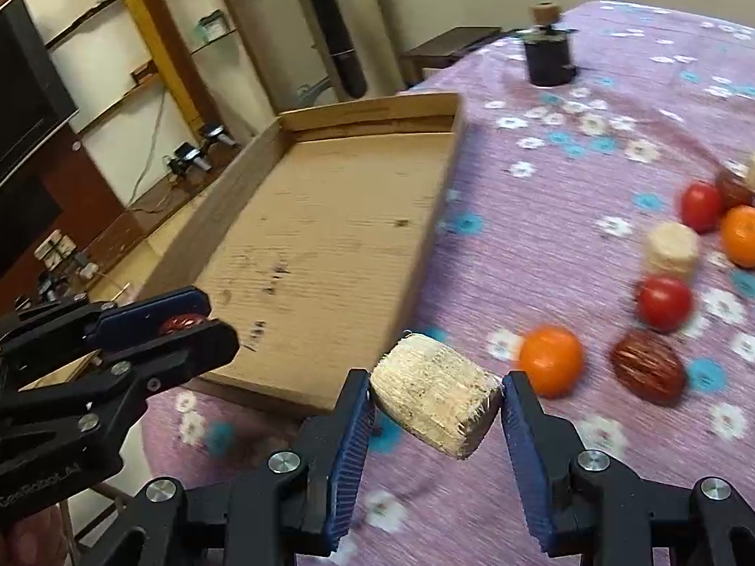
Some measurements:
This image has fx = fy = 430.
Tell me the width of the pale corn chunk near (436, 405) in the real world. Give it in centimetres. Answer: 3.5 cm.
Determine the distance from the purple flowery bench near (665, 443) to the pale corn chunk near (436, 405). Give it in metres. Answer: 0.127 m.
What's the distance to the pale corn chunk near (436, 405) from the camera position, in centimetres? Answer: 10.6 cm.
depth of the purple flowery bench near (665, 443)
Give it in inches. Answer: 6.4 in.
